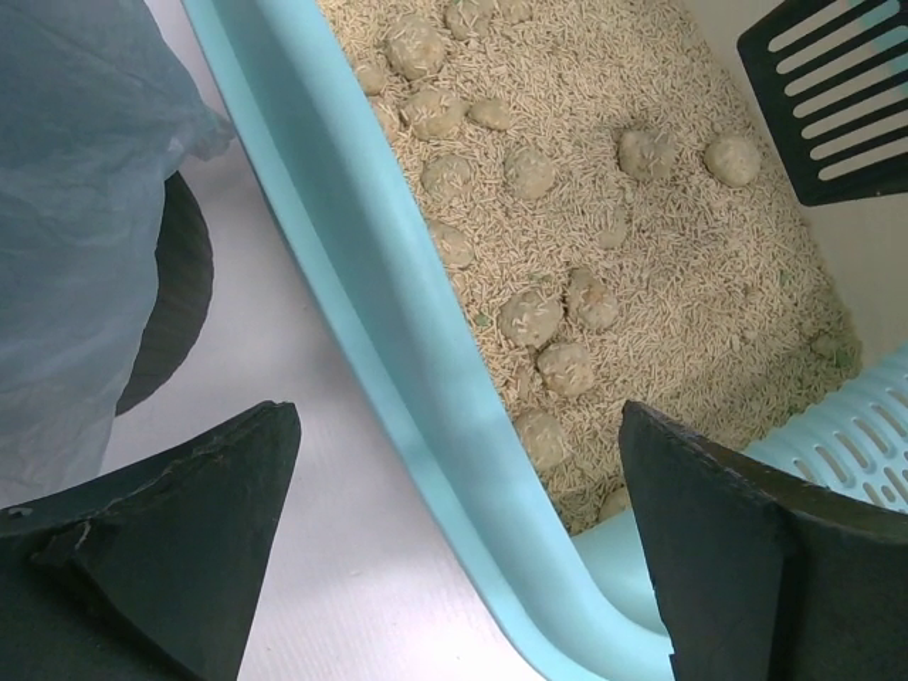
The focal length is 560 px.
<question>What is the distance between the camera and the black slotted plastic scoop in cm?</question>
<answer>25.5 cm</answer>
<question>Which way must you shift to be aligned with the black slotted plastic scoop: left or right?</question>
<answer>right</answer>
